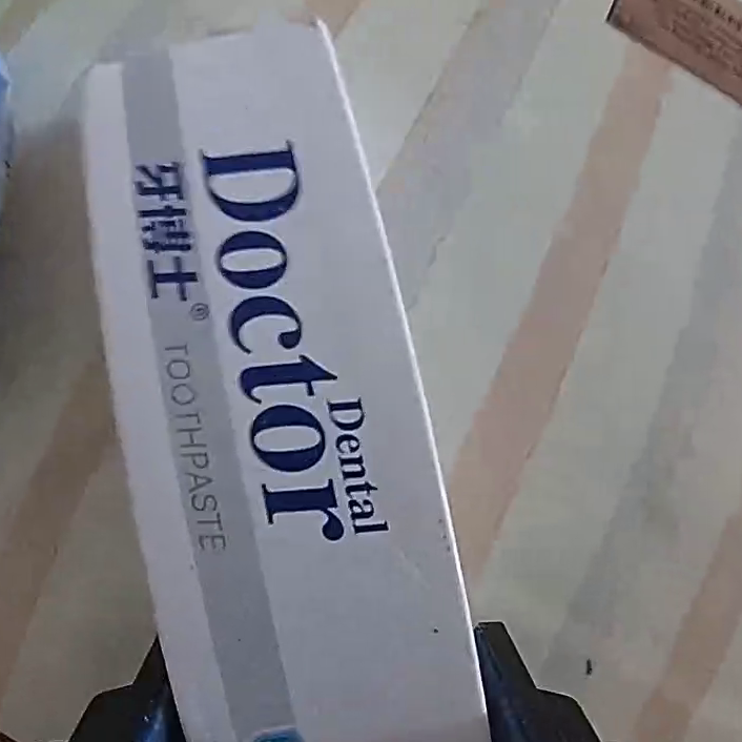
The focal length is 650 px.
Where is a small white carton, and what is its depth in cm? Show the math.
Location: (270, 404)
Endpoints: (152, 593), (451, 530)
Span in pixels = sqrt((451 - 152)^2 + (593 - 530)^2) = 306 px
Physical span ≈ 4.6 cm
Distance from the camera = focal length * physical span / span in pixels = 650 * 4.6 / 306 = 9.8 cm
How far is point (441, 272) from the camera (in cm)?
13.5
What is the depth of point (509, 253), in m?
0.135
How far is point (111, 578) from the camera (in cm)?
13.2
